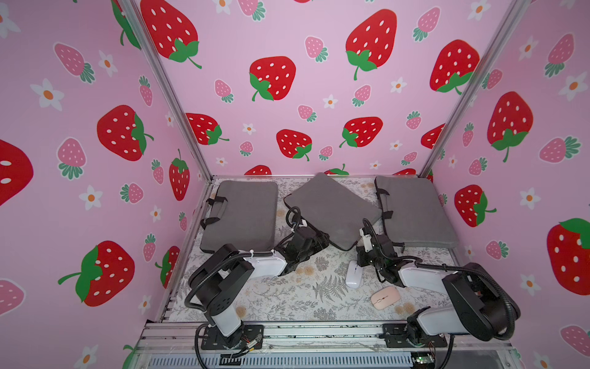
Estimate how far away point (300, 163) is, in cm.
119.6
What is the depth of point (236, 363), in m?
0.73
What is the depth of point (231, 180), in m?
1.22
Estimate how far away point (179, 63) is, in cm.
82.8
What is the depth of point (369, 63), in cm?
84.1
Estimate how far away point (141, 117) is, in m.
0.76
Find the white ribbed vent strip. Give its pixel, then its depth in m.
(407, 361), 0.715 m
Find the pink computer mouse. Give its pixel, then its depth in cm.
(386, 297), 81.9 cm
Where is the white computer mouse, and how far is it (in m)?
(353, 281), 0.868 m
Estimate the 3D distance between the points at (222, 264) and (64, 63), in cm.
59.6
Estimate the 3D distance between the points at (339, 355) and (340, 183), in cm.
77.0
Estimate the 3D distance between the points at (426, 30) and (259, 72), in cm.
59.9
